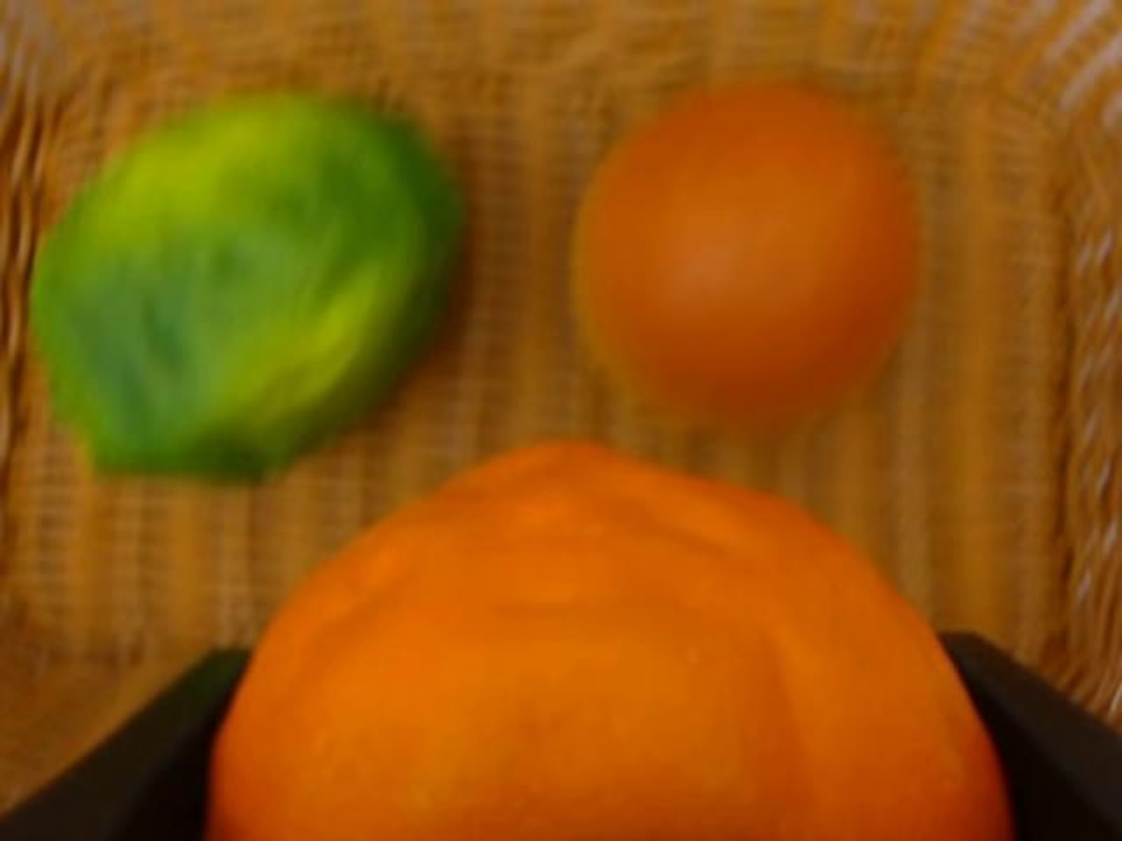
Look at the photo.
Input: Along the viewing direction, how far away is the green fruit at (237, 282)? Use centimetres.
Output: 17.5 centimetres
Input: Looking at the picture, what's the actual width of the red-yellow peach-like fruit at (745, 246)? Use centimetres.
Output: 6.3 centimetres
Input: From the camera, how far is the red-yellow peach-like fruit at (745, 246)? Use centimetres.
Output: 17.7 centimetres
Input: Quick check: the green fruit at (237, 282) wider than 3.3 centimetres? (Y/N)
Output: Y
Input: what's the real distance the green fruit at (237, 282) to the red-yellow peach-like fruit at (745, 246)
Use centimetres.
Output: 8.4 centimetres
